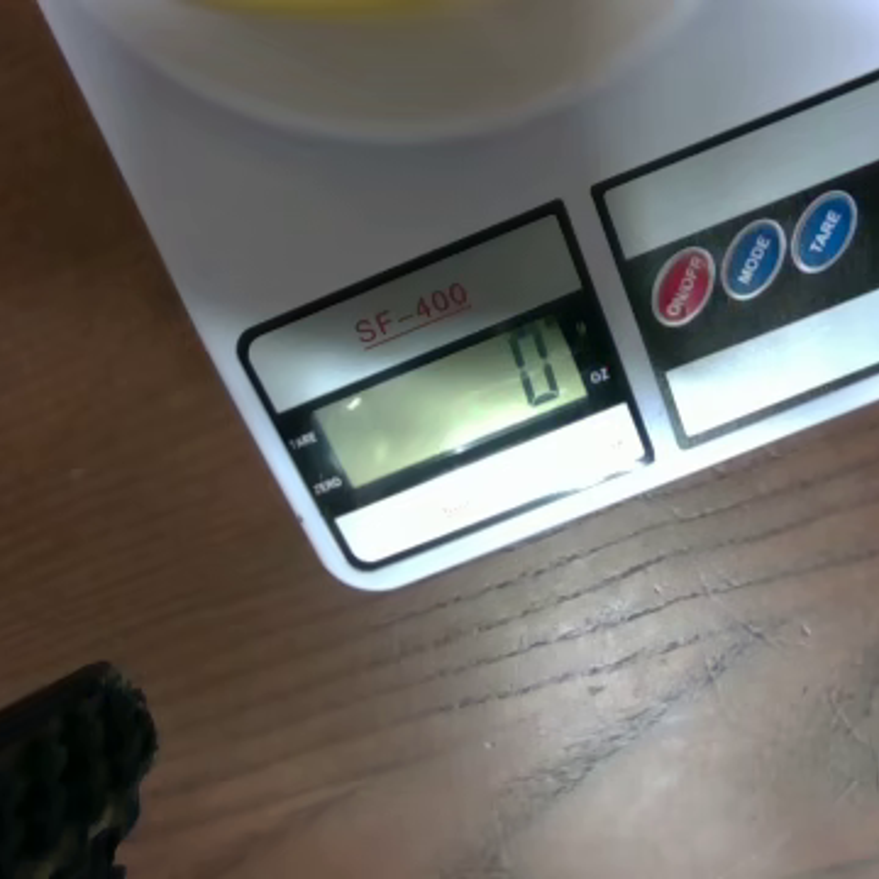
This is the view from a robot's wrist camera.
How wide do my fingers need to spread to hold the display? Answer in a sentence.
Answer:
To grasp the display, the gripper must open about 1.9 cm.
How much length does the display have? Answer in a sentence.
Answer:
The estimate for the length of the display is 5.1 cm.
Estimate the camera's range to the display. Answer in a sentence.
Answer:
The picture puts the display at a depth of 15.7 cm.
